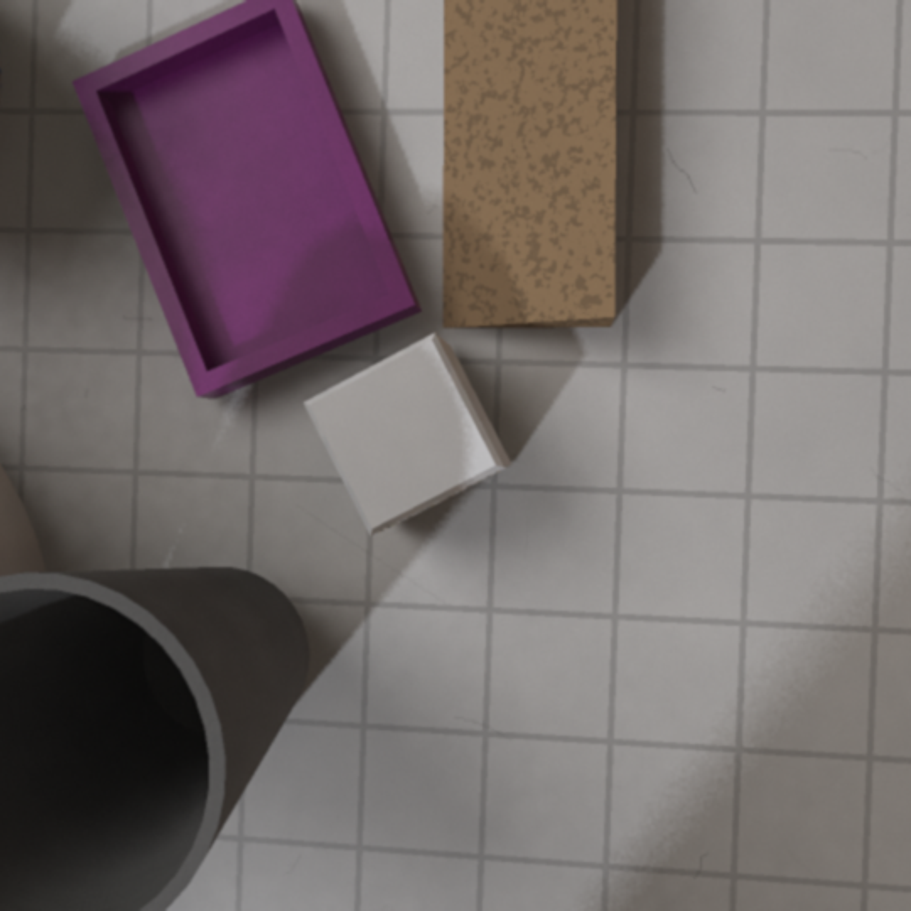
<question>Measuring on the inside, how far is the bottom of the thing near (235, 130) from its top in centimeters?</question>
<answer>0.9 cm.</answer>
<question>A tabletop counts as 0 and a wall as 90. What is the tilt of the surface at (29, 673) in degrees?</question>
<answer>84 deg.</answer>
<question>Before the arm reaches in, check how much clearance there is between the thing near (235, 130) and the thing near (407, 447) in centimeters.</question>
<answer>1.3 cm.</answer>
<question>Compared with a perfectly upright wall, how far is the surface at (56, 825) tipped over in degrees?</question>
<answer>6 deg.</answer>
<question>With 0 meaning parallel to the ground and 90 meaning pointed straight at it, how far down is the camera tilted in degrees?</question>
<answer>84 deg.</answer>
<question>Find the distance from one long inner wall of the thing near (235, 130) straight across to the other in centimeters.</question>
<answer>5.5 cm.</answer>
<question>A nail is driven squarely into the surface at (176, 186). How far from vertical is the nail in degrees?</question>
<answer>0 deg.</answer>
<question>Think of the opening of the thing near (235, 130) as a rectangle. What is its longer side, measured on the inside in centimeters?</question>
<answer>8.4 cm.</answer>
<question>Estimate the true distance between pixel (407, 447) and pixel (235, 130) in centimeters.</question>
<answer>10.9 cm.</answer>
